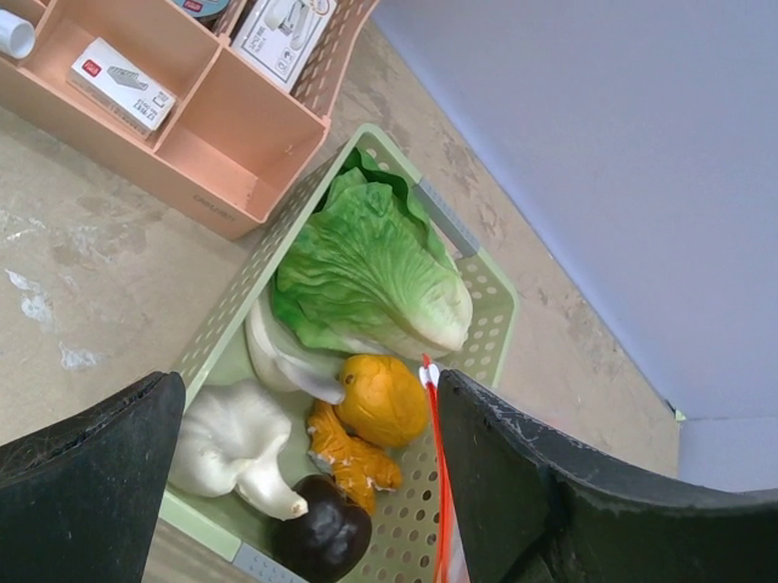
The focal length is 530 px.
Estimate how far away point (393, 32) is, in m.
0.569
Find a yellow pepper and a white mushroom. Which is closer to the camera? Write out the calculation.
Yellow pepper: pixel (383, 398), depth ≈ 37.0 cm
White mushroom: pixel (230, 443), depth ≈ 31.9 cm
Compare the depths: 31.9 < 37.0
Answer: white mushroom
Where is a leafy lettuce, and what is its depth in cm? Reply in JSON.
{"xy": [372, 260], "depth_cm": 35.3}
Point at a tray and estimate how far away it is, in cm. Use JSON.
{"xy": [226, 326], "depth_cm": 27.9}
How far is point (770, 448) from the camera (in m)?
0.763
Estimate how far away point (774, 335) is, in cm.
67.4
